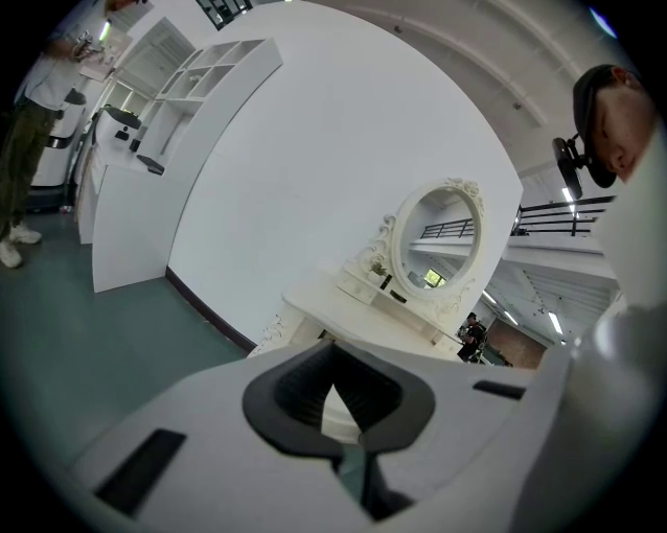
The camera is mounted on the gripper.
In the actual world, the spot at (x=326, y=305) is how far from the spot at (x=329, y=326)? Tell me briefly.
Answer:
Around 8.6 cm.
Distance, the spot at (x=342, y=324) to the spot at (x=401, y=121)? Tell me briefly.
Answer:
Roughly 105.8 cm.
Please tell me whether the spot at (x=342, y=324) or the spot at (x=343, y=154) is farther from the camera. Answer in a sentence.
Answer:
I think the spot at (x=343, y=154).
